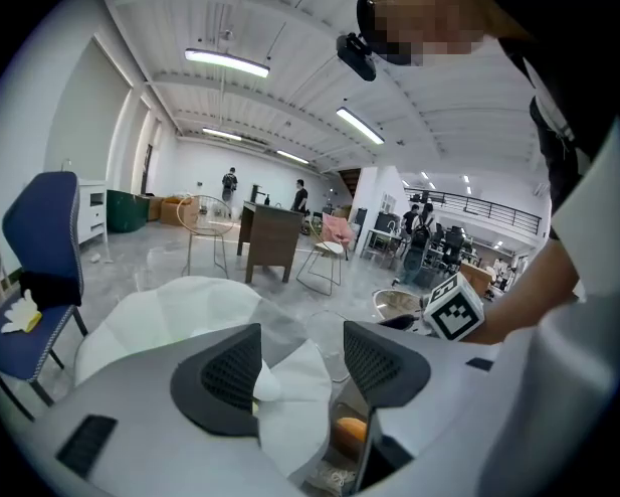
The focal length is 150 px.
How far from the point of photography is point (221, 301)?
611 mm

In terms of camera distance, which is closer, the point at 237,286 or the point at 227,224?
the point at 237,286

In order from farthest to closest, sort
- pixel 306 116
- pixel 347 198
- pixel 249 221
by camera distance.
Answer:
pixel 347 198
pixel 306 116
pixel 249 221

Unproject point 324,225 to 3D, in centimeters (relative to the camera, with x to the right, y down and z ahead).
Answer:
(29.8, -47.9, 316.6)

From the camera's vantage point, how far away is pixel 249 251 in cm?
127.7

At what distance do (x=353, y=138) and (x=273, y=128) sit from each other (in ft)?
7.011

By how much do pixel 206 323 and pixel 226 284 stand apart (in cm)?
21.3

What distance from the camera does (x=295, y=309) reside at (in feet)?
3.954

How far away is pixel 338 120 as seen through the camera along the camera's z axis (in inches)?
104.26

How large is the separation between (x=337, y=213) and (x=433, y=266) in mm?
3179

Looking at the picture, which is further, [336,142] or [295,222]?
[336,142]

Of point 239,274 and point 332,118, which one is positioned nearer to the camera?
point 239,274

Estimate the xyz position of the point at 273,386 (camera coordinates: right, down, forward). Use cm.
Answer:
(-11.0, 44.1, 37.1)

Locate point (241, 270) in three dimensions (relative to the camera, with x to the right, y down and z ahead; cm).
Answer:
(-76.5, 24.3, 159.0)

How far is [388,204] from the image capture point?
4750 mm

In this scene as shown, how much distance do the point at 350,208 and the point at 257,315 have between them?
4.775 meters

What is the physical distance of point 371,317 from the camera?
1344 millimetres

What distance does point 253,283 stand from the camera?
1407 mm

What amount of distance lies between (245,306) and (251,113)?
166.49 inches

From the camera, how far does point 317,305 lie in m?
1.342

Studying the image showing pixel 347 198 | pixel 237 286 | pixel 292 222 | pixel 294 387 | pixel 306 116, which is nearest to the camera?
pixel 294 387

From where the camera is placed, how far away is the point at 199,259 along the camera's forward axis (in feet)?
5.022

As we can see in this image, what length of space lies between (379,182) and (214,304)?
14.554ft
